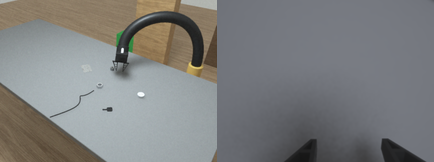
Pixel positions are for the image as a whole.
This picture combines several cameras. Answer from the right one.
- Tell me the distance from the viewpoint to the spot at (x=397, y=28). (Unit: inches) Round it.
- ~6 inches.
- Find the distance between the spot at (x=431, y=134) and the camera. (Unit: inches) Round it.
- ~5 inches.
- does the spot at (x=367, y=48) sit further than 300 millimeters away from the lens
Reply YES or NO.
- NO.
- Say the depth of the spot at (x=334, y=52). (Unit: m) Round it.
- ~0.15 meters.
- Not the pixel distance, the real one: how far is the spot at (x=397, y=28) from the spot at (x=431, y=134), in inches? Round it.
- ~3 inches.
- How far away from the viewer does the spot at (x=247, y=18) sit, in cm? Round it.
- ~15 centimeters.
